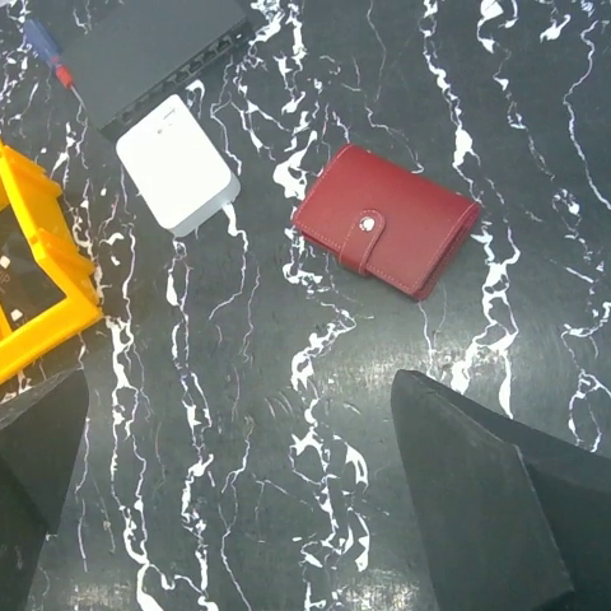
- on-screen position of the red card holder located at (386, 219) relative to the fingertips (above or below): above
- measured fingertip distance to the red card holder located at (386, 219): 25.4 centimeters
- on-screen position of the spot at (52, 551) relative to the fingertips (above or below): below
